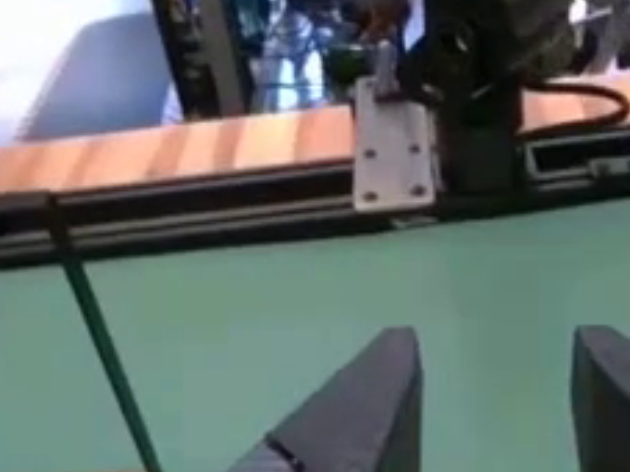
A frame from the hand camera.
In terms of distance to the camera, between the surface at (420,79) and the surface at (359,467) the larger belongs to the surface at (420,79).
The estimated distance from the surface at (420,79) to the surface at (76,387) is 10.5 inches.
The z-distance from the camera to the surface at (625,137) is 23.8 inches.
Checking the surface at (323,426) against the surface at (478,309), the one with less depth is the surface at (323,426).
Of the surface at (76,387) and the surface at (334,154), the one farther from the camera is the surface at (334,154).
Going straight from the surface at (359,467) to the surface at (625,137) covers 22.9 inches.
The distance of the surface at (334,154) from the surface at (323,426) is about 23.7 inches.
